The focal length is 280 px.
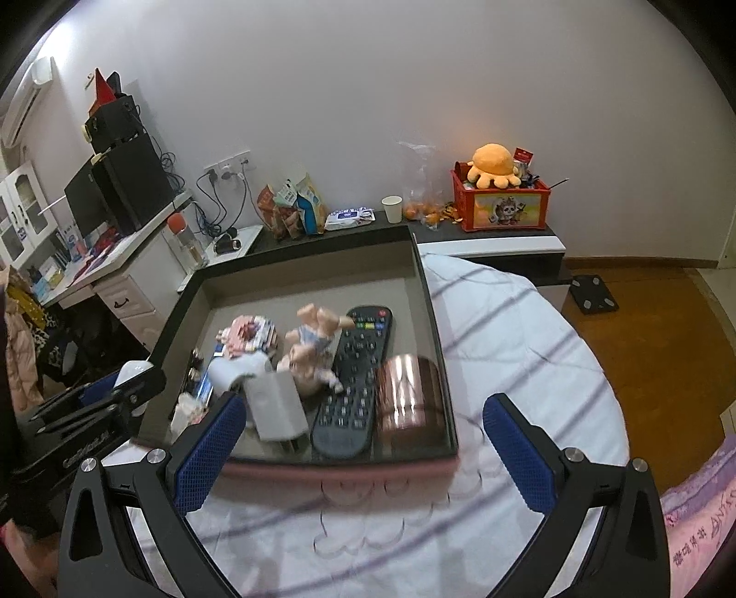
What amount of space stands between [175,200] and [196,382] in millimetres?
1120

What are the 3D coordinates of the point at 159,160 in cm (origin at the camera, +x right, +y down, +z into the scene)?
(-88.7, -67.6, 86.4)

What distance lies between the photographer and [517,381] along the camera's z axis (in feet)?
0.672

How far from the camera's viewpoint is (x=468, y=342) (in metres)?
0.243

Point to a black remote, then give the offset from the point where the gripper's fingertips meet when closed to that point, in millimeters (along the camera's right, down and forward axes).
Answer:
(354,382), offset (-7, 16, 90)

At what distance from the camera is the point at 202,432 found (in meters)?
0.077

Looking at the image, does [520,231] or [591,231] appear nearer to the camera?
[520,231]

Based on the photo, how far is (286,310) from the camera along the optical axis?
320 mm

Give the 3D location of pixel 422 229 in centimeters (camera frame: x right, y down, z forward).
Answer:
(21.7, -30.9, 97.0)

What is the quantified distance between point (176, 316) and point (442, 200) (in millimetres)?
1019

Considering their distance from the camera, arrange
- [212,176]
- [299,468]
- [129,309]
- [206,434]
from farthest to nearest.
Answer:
[212,176] → [129,309] → [299,468] → [206,434]

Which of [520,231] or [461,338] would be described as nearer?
[461,338]

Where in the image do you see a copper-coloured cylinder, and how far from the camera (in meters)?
(407, 395), 0.175 meters

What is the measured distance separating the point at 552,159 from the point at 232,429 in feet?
4.304

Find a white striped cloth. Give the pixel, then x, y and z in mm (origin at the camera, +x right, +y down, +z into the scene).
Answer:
[515,331], at (142, 15, 238)

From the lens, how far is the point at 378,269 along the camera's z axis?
0.323 metres

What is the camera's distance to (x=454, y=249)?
34.03 inches

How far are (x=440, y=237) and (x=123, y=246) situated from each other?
3.818 ft

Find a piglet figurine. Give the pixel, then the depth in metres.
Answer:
[310, 349], 0.206 metres

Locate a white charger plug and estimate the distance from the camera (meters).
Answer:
(278,405), 0.188 meters

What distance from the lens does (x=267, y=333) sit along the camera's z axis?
0.268 meters

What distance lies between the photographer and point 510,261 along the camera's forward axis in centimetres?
84.5
